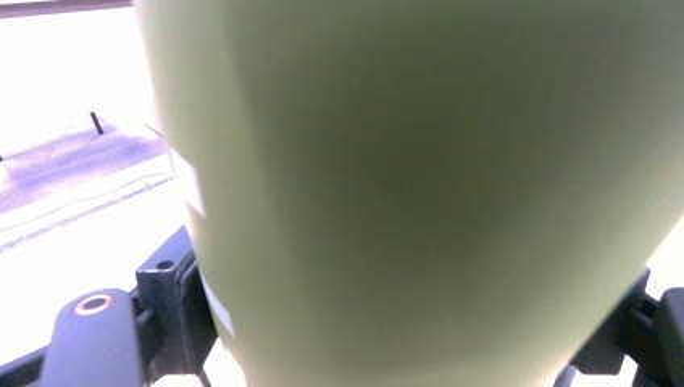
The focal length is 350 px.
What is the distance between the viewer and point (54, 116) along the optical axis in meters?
1.199

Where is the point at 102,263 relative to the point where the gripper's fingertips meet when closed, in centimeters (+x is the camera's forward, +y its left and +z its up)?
(15.0, 19.1, -4.5)

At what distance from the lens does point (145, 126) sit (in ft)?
6.262

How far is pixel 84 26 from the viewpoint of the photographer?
44.97 inches

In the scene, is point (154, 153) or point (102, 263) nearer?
point (102, 263)

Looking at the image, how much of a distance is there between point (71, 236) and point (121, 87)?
126.5 cm

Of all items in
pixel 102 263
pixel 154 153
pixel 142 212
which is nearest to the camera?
pixel 102 263

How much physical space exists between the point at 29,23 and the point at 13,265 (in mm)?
1187

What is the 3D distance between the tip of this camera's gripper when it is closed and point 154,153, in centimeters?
180.9

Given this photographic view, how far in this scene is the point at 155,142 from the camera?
1.753 metres

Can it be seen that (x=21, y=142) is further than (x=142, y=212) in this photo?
Yes

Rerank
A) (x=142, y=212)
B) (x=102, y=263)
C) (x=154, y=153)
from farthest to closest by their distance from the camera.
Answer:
(x=154, y=153)
(x=142, y=212)
(x=102, y=263)

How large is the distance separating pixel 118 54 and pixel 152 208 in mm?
1236

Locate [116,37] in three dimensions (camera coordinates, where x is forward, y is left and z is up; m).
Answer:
(1.219, 0.791, 0.548)

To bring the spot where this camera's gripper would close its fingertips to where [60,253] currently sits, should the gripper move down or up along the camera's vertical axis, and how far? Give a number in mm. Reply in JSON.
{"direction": "down", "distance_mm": 40}

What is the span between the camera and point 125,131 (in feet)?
6.100

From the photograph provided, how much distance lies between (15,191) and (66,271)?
5.370ft

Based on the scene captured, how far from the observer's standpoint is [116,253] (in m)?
0.272

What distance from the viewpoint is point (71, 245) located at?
0.914ft

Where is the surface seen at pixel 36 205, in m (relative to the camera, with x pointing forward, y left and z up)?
(1.352, 1.191, -0.046)

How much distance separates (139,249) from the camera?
276 millimetres

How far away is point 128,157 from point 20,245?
1578 mm

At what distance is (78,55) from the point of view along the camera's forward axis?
116.5 cm

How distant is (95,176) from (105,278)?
1557 millimetres

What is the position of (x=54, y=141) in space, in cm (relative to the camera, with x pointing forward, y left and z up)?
(177.1, 147.0, 27.0)
